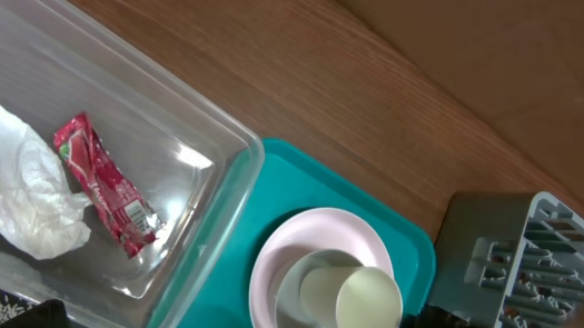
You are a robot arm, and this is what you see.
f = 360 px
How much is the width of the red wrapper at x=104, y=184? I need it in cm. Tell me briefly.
About 3.6 cm across.
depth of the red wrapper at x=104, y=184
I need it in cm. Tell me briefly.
Estimated at 33.0 cm.
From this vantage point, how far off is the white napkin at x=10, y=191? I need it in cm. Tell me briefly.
Looks like 28.7 cm.
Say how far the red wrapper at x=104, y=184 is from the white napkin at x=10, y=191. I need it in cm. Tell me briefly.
The distance is about 7.3 cm.
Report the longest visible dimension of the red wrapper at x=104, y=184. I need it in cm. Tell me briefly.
Looks like 12.8 cm.
